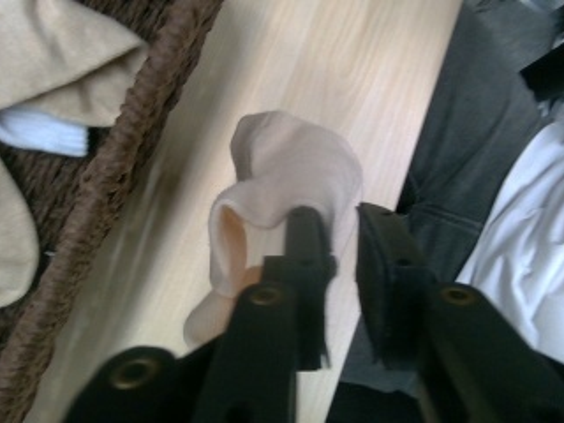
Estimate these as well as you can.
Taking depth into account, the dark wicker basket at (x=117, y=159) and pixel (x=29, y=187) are 11.9 cm apart.
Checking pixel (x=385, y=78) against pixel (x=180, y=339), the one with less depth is pixel (x=180, y=339).
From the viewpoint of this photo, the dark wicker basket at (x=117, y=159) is 11.9 cm away.
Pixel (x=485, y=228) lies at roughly 36.7 cm from the camera.
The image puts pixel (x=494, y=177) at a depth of 37.9 cm.
